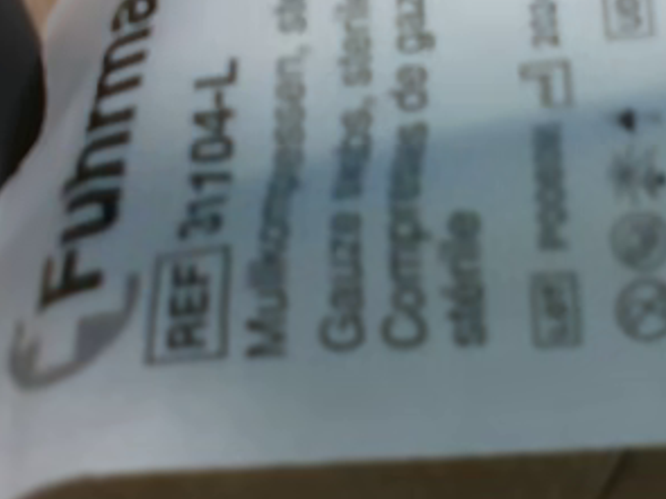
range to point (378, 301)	0.09m
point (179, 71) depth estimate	0.10m
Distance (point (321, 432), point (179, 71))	0.03m
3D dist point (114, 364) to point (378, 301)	0.02m
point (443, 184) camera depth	0.09m
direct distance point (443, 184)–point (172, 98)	0.02m
